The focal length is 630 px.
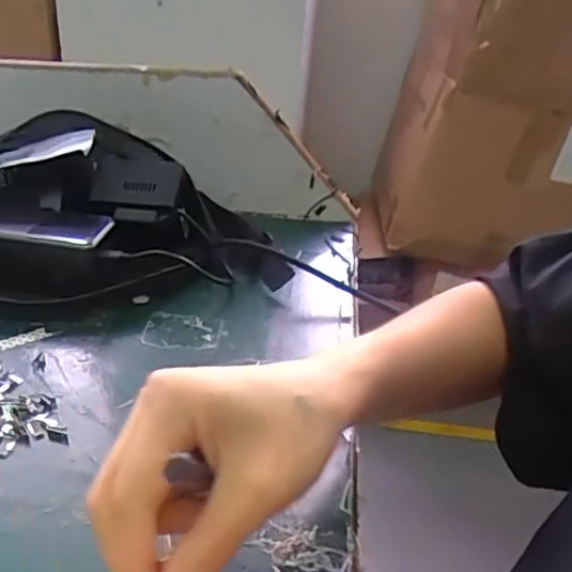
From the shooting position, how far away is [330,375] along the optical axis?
0.261m

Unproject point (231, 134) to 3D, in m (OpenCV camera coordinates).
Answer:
(-0.055, -0.143, 0.618)

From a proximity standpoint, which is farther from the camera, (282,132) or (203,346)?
(282,132)

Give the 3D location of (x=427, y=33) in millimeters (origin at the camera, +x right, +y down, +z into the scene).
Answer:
(338, -614, 1665)

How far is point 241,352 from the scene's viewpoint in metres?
0.442

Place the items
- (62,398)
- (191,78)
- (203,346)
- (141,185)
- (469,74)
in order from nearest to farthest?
(62,398), (203,346), (141,185), (191,78), (469,74)

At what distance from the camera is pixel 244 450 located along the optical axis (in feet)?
0.714

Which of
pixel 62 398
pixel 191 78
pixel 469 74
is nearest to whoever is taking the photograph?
pixel 62 398

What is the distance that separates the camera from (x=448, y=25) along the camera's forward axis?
154.4 centimetres

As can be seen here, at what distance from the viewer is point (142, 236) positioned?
500 millimetres

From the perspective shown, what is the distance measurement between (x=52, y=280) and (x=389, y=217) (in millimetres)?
1198

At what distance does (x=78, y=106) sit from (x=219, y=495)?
1.602ft

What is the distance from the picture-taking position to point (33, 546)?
28.3cm

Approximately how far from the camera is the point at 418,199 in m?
1.404

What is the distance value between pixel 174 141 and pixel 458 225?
0.940 m

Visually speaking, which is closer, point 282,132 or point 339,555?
point 339,555

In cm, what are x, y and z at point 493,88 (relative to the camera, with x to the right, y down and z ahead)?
(40.5, -38.7, 134.8)

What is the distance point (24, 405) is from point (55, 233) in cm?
15.8

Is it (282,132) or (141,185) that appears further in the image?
(282,132)

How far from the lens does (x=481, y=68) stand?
4.382 ft

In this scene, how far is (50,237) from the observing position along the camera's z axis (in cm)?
46.4

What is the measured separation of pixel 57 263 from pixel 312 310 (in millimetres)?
204

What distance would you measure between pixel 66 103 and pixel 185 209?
0.618ft
